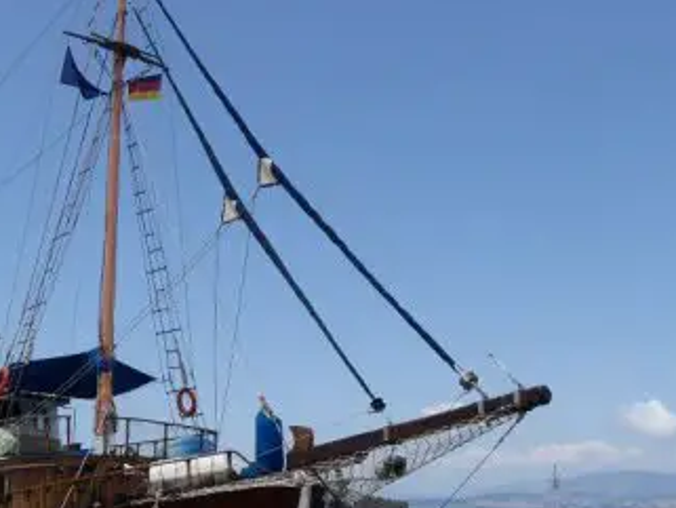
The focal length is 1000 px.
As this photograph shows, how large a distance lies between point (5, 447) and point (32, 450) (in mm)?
1734

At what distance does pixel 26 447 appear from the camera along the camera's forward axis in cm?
2195

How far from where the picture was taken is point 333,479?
51.6 feet

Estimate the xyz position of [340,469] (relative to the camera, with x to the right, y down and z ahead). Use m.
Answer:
(0.03, 3.45, 15.79)

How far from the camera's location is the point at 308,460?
15475 mm

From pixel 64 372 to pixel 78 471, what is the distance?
15.3 ft

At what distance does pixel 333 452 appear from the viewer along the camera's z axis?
618 inches

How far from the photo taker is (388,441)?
51.8ft

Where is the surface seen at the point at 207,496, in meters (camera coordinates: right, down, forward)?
(-2.06, 3.85, 15.43)

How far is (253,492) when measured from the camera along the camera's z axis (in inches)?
601

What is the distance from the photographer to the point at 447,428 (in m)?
15.7

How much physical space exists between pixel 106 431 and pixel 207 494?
17.8 feet

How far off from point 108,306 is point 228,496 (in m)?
7.71

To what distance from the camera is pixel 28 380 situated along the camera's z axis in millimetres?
22155

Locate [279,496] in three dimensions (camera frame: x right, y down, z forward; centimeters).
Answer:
(-91, 376, 1515)

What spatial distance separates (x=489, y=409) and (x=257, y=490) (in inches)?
148

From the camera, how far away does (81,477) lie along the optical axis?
17.5 meters

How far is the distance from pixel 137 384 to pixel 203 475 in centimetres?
740
